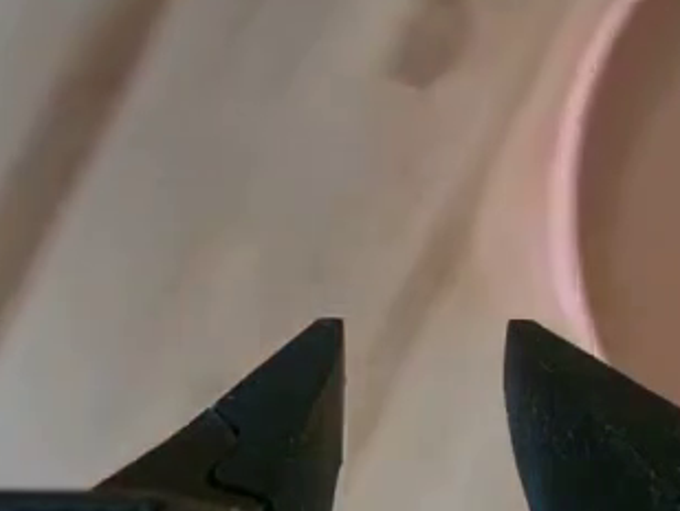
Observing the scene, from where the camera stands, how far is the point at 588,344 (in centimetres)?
19.0

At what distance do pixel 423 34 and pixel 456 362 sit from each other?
0.093m

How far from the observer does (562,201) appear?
0.612 ft

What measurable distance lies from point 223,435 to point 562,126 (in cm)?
14.5

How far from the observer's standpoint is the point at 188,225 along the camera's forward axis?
0.189 m

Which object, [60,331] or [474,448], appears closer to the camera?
[60,331]

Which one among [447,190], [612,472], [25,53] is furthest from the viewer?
[447,190]

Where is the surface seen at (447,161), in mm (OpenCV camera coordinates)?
(30, -26, 199)

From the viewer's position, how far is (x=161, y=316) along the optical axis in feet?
0.625

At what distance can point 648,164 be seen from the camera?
20.6 cm

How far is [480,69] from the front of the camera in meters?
0.198

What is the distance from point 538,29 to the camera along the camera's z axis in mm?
199

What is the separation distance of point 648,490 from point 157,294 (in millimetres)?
148

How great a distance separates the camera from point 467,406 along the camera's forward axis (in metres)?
0.207

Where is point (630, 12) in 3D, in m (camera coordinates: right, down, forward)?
(0.077, -0.065, 0.184)

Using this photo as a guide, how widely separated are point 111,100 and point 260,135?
3.9 centimetres

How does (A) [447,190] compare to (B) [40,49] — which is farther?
(A) [447,190]

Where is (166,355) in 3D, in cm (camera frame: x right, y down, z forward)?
(-4.6, 2.6, 19.2)

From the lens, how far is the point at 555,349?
9.3cm

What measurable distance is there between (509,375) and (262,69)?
0.118m

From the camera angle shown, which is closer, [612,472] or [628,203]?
[612,472]

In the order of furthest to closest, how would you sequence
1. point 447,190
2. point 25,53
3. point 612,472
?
1. point 447,190
2. point 25,53
3. point 612,472

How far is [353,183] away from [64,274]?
0.258 ft
